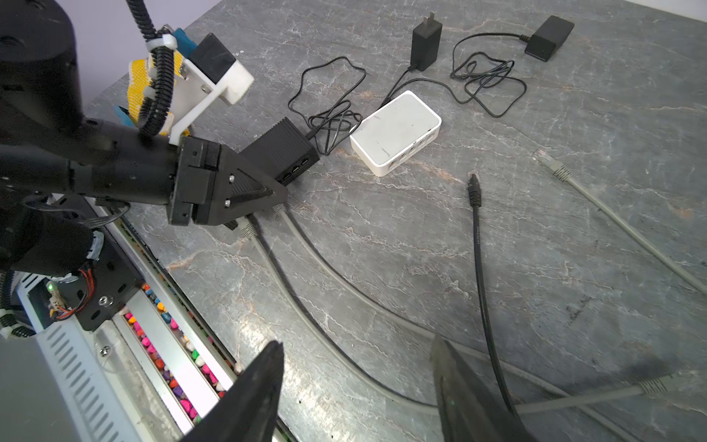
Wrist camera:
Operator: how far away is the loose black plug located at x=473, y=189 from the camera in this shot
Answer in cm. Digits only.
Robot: 27.7
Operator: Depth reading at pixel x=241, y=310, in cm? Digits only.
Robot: 27.1
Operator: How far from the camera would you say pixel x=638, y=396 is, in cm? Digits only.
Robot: 20.6
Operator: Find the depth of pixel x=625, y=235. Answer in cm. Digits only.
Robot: 25.5
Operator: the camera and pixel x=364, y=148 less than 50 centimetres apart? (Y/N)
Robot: Y
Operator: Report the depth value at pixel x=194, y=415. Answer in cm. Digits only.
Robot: 24.1
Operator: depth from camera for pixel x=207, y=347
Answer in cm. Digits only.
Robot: 26.4
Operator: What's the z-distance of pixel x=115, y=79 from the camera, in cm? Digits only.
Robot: 48.3
